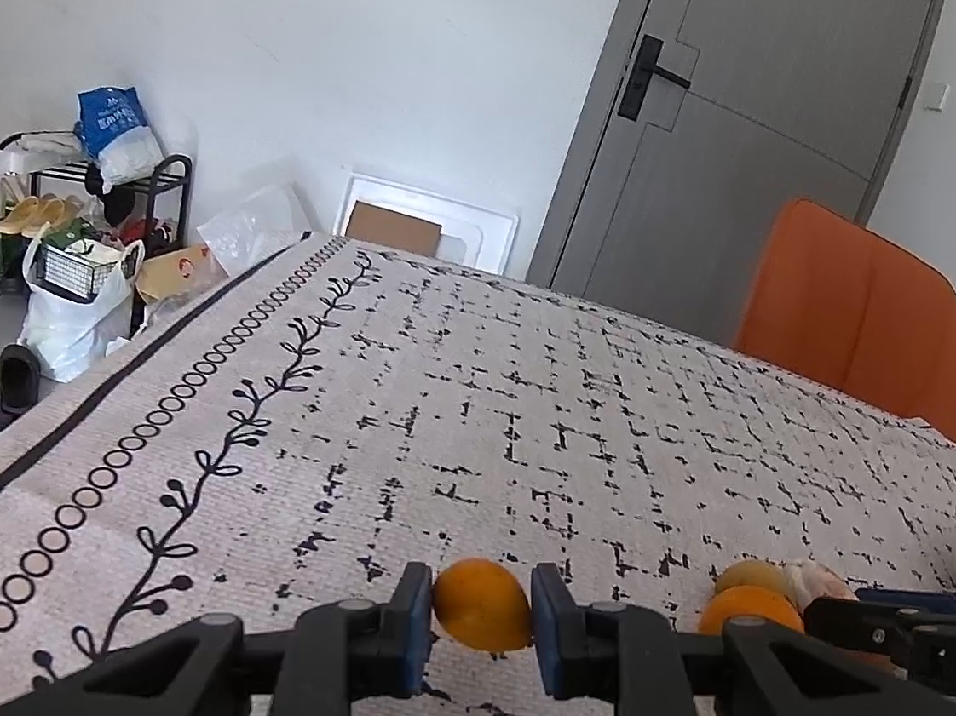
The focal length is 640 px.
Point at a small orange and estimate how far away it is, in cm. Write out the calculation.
Pixel: (479, 598)
Edge pixels: (482, 558), (482, 650)
Apparent size = 650 - 558 = 92 px
True size ≈ 2.1 cm
Depth = focal length · true size / apparent size = 640 · 2.1 / 92 = 14.6 cm
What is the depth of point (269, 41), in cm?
138.5
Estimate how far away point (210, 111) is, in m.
1.477
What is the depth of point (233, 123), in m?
1.495
